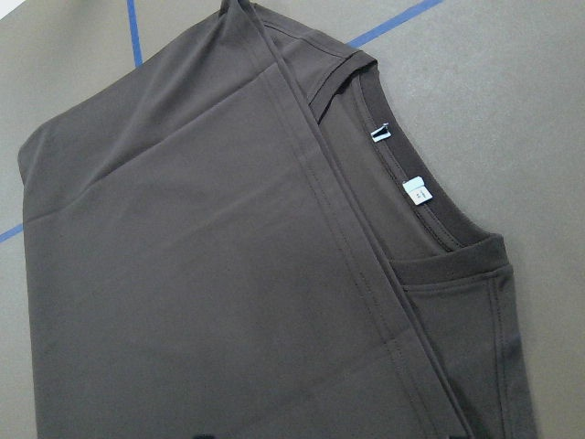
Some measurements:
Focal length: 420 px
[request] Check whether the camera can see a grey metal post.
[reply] Nope
[request] Do you have the white neck tags in sight?
[reply] Yep
[request] The collar seen at column 447, row 233 closer than the point at column 70, row 80?
[reply] Yep
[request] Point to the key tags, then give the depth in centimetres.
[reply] I can't see the key tags here.
[request] What depth would a depth sensor at the camera report for the point at column 101, row 393? Reply in plain English.
[reply] From the lens, the point at column 101, row 393 is about 33.7 cm away.
